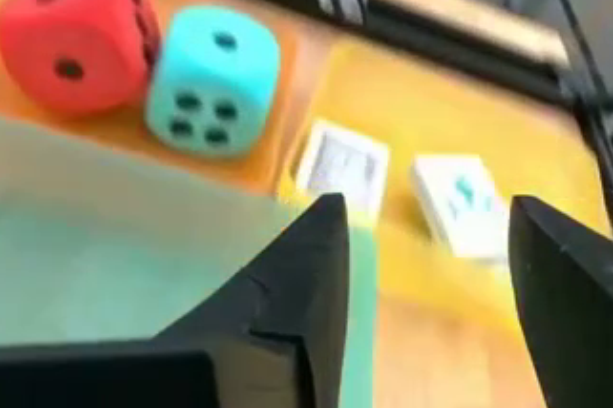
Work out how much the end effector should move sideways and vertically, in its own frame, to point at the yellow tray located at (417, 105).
2.6 cm to the right, 12.9 cm down.
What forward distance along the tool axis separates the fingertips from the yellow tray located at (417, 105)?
Approximately 43.0 cm.
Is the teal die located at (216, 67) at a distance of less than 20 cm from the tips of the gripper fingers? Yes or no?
No.
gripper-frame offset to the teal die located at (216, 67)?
11.5 cm to the left, 5.5 cm down, 29.4 cm forward.
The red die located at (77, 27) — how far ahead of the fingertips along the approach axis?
Approximately 26.9 cm.
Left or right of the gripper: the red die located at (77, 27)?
Left.
